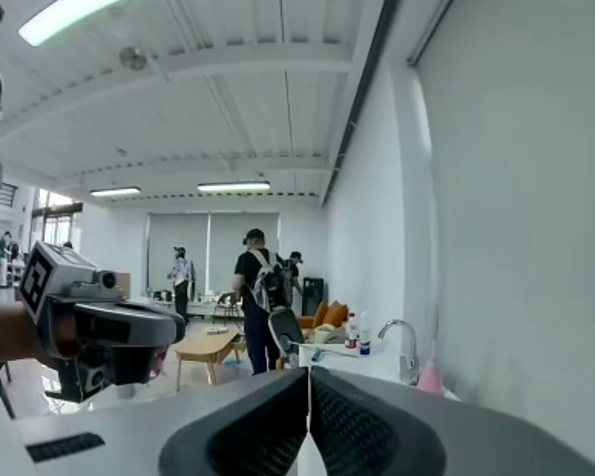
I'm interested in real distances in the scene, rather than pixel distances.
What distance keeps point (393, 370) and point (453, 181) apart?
35.72 inches

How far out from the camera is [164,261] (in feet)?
14.944

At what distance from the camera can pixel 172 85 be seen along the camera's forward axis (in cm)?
183.3

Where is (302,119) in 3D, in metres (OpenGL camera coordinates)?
(0.048, 1.326, -2.445)

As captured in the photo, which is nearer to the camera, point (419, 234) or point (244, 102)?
point (419, 234)

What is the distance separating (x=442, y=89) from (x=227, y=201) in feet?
13.875

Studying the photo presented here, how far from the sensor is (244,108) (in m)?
2.269

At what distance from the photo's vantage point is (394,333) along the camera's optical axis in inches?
43.41

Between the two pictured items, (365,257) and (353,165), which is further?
(353,165)

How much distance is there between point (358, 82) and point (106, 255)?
5.844 m

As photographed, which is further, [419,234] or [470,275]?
[419,234]

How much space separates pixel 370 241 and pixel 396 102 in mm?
962

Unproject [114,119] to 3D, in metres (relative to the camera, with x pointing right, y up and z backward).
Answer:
(-2.150, 1.410, -2.201)

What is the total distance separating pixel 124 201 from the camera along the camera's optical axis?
15.209 feet

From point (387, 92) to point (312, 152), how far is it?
1990 millimetres

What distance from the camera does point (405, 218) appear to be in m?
1.088

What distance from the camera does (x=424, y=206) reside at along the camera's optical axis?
1.093 m

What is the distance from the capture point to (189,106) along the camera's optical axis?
2.180m

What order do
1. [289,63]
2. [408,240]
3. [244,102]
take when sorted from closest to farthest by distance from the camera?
[408,240] < [289,63] < [244,102]

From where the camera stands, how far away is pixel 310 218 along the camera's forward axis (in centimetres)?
449.8

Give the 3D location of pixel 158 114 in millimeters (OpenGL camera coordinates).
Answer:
(-1554, 1387, -2254)

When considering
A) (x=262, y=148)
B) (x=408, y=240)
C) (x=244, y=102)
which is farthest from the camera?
(x=262, y=148)

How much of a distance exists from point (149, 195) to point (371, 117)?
4716 mm
